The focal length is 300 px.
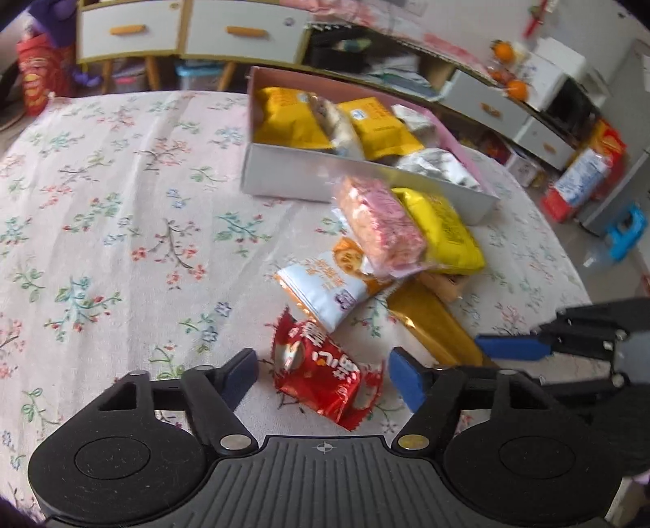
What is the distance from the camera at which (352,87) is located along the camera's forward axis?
1.079 feet

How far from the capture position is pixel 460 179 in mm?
257

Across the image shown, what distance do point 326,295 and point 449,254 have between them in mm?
87

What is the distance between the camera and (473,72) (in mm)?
839

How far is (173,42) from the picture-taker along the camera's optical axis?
627mm

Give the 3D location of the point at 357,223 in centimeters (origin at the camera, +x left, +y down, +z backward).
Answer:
(-2.0, -3.6, -18.8)

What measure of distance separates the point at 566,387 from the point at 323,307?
0.471 ft

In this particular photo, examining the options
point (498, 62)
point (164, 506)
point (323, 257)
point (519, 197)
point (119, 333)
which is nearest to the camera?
point (164, 506)

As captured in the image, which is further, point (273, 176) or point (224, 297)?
point (273, 176)

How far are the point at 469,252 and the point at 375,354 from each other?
0.317 feet

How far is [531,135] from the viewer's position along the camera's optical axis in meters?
1.065

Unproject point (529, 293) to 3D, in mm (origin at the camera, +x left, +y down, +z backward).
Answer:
(-219, 14, -274)

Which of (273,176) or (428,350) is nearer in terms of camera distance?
(428,350)

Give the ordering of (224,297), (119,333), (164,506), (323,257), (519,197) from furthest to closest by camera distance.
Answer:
(519,197), (323,257), (224,297), (119,333), (164,506)

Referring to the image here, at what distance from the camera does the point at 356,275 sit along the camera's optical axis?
0.197 meters

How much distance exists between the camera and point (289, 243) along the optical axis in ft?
0.700

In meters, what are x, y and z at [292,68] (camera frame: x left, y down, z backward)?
(0.114, -0.715, -0.837)

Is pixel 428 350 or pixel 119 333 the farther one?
pixel 428 350

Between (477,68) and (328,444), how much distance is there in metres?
1.297

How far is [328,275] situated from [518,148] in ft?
5.124

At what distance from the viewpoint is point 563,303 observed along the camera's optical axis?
295 millimetres

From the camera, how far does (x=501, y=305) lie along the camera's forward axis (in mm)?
247

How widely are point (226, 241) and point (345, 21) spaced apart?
92.0 cm
